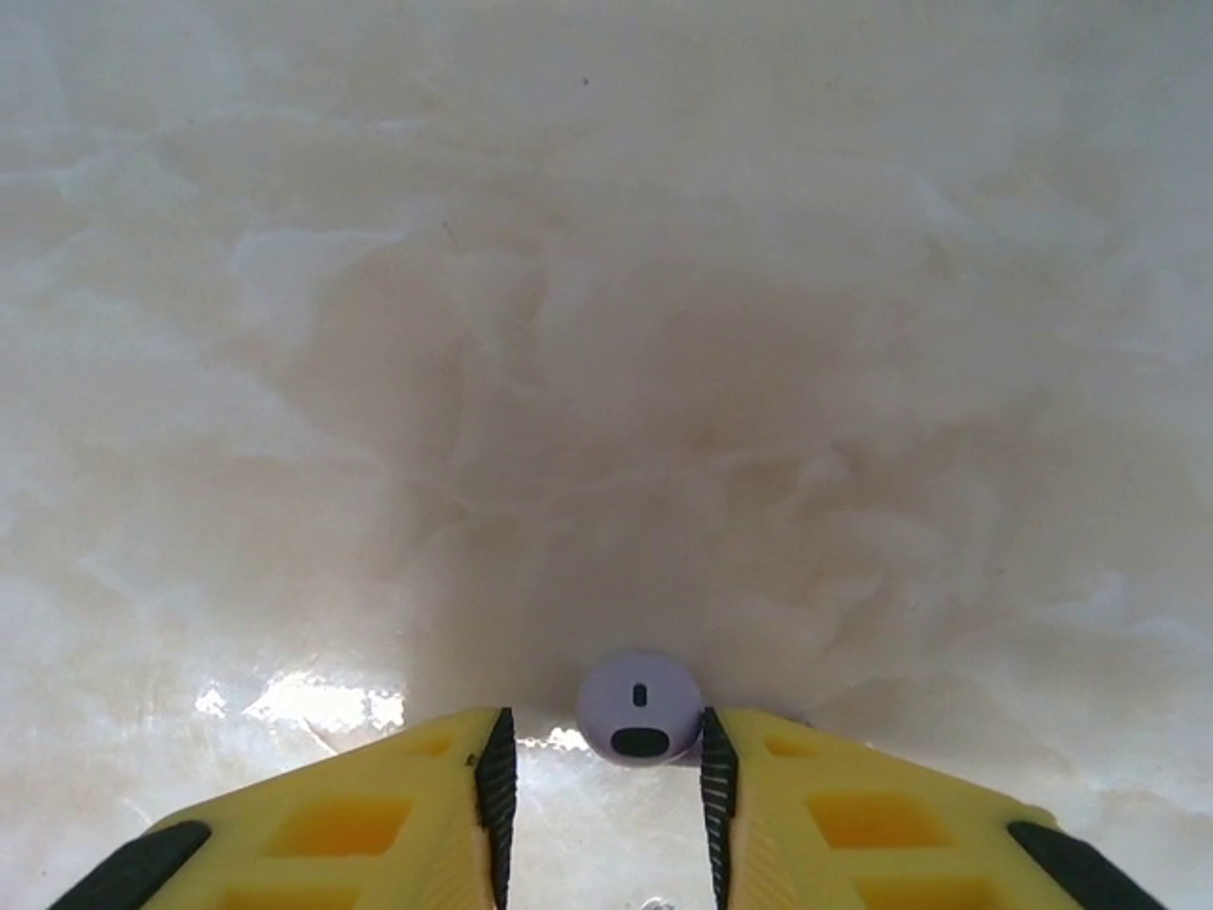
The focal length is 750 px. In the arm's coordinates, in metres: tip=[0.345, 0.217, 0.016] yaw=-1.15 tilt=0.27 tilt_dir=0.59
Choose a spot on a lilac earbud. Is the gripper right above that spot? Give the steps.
Lilac earbud: at (637, 702)
Spot straight below the gripper: (612, 732)
Offset right in the image ≈ 0.003 m
Offset up in the image ≈ 0.003 m
Image right, in the arm's axes = (cos(yaw), sin(yaw)) = (cos(-1.15), sin(-1.15)) = (0.408, -0.913)
Image up, in the arm's axes = (-sin(yaw), cos(yaw)) = (0.913, 0.408)
Move = offset right × image right + offset up × image up = 0.003 × (0.408, -0.913) + 0.003 × (0.913, 0.408) = (0.004, -0.002) m
Goal = tip + move = (0.345, 0.217) + (0.004, -0.002) = (0.349, 0.215) m
Distance to move = √(0.004² + (-0.002)²) = 0.004 m
Lined up (within 0.02 m)? 0.004 < 0.02, so yes
